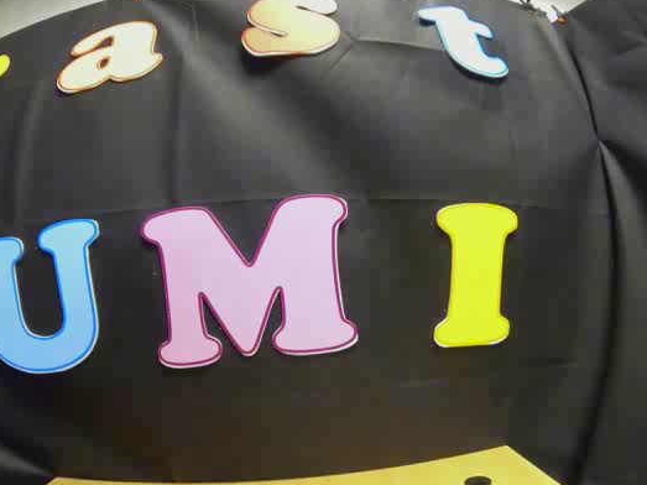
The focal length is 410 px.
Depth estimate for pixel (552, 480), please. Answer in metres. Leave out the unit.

0.519

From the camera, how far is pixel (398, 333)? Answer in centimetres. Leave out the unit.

71.1

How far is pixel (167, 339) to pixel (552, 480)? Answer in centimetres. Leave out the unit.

78.3

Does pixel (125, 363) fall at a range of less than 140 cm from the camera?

Yes

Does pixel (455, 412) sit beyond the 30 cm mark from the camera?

Yes

